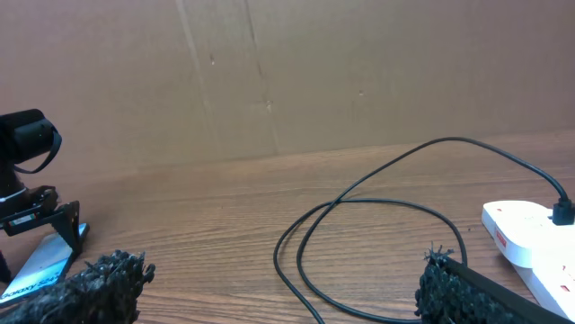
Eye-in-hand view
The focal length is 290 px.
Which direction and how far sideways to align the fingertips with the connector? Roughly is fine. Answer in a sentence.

Relative to the jaws, the side-to-side position of the connector is 240 mm right.

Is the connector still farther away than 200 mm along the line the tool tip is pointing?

Nope

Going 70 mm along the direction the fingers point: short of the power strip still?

Yep

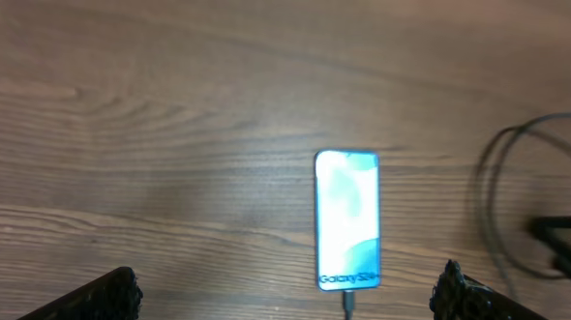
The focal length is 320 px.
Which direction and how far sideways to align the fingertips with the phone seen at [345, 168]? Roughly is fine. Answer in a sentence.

Relative to the jaws, the side-to-side position of the phone is 62 mm right.

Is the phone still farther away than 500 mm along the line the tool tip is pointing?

Nope

